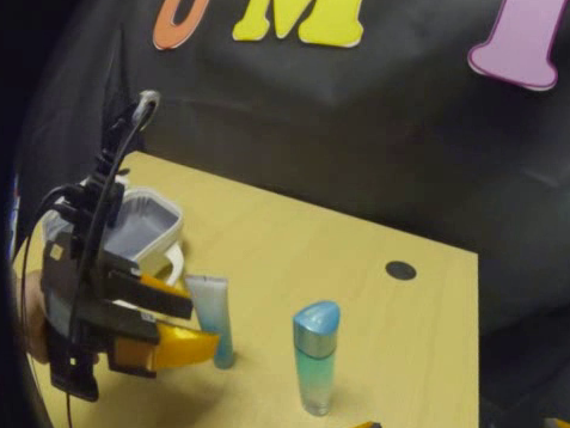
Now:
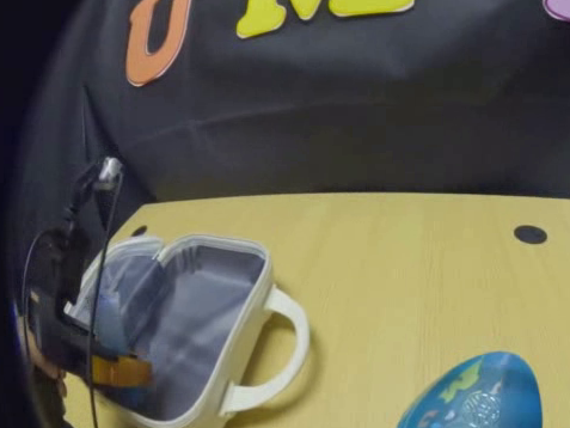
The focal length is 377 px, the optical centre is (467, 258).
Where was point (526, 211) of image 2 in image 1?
[413, 249]
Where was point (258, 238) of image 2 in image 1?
[187, 206]
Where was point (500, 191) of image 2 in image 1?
[402, 227]
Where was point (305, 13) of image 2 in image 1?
[280, 32]
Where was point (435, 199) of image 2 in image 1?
[341, 218]
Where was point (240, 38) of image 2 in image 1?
[233, 39]
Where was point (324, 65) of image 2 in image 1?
[281, 80]
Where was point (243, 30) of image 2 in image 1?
[237, 32]
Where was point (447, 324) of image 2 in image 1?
[265, 315]
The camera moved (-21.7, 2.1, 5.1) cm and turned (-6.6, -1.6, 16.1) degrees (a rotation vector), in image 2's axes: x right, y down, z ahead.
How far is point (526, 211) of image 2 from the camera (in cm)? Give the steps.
In image 1: (413, 249)
Lens distortion: too large to triangulate
Depth ≈ 71.6 cm
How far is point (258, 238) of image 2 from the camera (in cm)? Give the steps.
In image 1: (187, 206)
Lens distortion: too large to triangulate
Depth ≈ 55.0 cm
